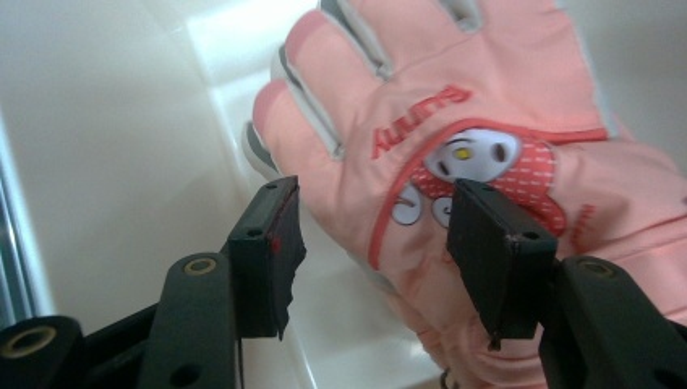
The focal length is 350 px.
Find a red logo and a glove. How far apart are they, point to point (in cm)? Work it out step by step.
Red logo: pixel (389, 135), depth: about 9.1 cm
Glove: pixel (428, 93), depth: about 8.8 cm
Gap in the image plane: about 1.4 cm
Depth gap = 9.1 - 8.8 = 0.3 cm
Total distance = sqrt(gap in the image plane^2 + depth gap^2) = sqrt(1.4^2 + 0.3^2) = 1.4 cm
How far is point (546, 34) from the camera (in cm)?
8.4
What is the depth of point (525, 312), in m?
0.07
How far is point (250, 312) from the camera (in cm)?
7.2
